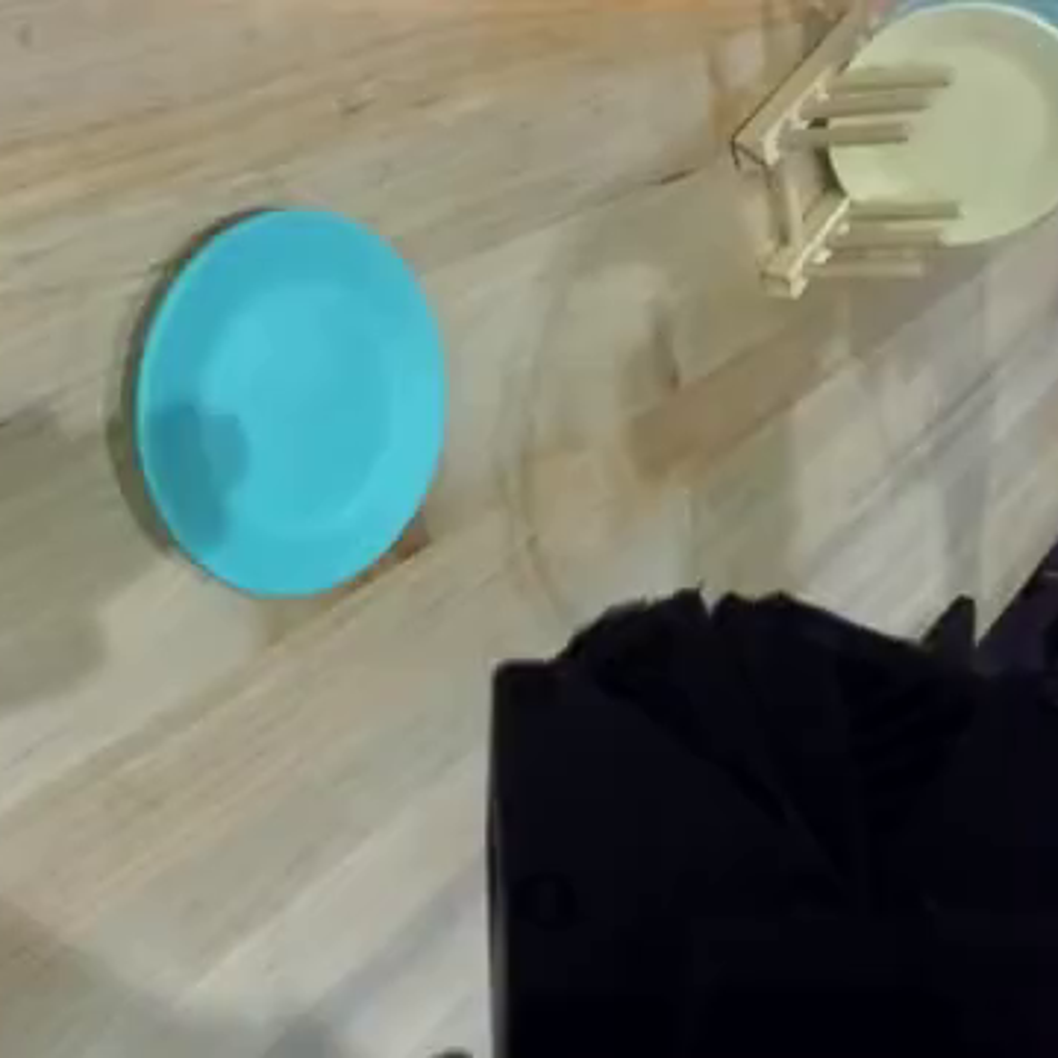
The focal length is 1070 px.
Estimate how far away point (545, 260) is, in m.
0.401
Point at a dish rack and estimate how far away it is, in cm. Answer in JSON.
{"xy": [836, 236], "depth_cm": 53.1}
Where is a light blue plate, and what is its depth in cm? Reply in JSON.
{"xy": [292, 365], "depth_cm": 32.1}
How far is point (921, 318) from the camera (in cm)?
66.7
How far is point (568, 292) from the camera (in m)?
0.415
